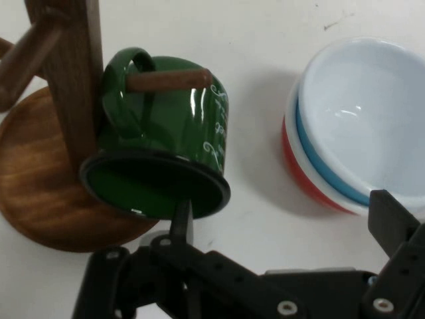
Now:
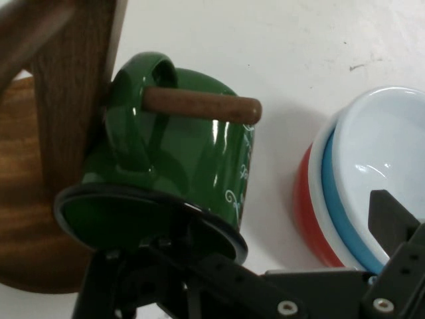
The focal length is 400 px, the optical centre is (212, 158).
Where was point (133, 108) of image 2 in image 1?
[120, 91]
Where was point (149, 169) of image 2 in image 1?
[142, 135]
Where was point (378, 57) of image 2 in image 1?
[350, 12]
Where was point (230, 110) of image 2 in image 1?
[187, 80]
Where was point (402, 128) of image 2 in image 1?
[366, 73]
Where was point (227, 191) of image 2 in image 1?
[204, 143]
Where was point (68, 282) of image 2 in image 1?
[105, 241]
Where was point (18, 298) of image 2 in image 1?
[69, 259]
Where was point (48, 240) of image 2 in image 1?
[84, 212]
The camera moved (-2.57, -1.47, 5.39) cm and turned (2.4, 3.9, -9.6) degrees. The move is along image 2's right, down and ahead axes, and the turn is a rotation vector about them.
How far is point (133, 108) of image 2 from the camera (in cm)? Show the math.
Match in image 1: (120, 91)
Lens distortion: small
Without the rotation = (120, 91) rotated by (-2.4, -3.9, 9.6) degrees = (103, 90)
Shift in x = 103 - 133 = -30 px
Pixels from centre = 103 - 212 = -109 px
Depth = (focal length × move right - pixels from centre × move ahead) / shift = (400 × (-2.57) - (-109) × 5.39) / (-30) = (-1028 - (-587.51)) / (-30) = -440.49 / (-30) = 14.7 cm
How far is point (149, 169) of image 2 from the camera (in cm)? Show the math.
Match in image 1: (142, 135)
Lens distortion: small
Without the rotation = (142, 135) rotated by (-2.4, -3.9, 9.6) degrees = (117, 138)
Shift in x = 117 - 149 = -32 px
Pixels from centre = 117 - 212 = -95 px
Depth = (focal length × move right - pixels from centre × move ahead) / shift = (400 × (-2.57) - (-95) × 5.39) / (-32) = (-1028 - (-512.05)) / (-32) = -515.95 / (-32) = 16.1 cm
